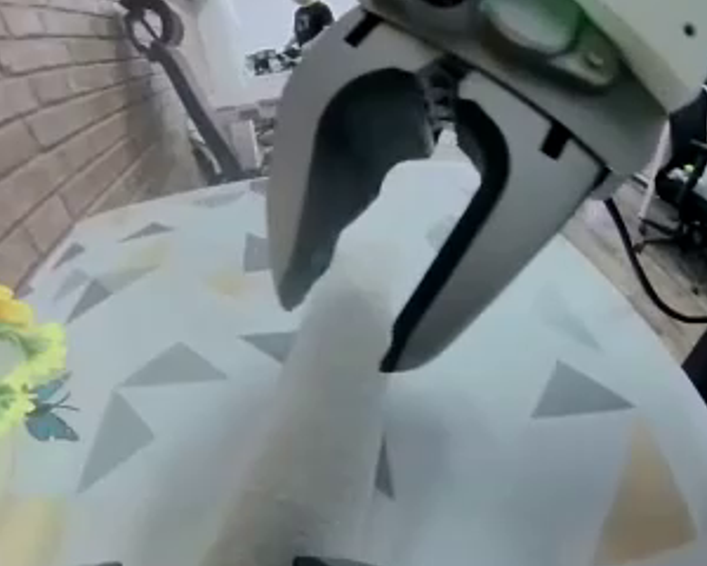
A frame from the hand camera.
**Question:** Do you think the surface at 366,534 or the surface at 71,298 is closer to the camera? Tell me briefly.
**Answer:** the surface at 366,534

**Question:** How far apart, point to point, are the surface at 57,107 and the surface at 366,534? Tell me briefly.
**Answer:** The distance is about 70.1 cm.

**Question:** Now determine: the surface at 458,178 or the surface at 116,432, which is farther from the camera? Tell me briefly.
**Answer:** It would be the surface at 458,178.

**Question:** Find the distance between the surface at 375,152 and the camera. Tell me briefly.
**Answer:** Somewhere near 16.6 cm.

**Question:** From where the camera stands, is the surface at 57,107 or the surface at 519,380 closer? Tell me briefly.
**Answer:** The surface at 519,380.

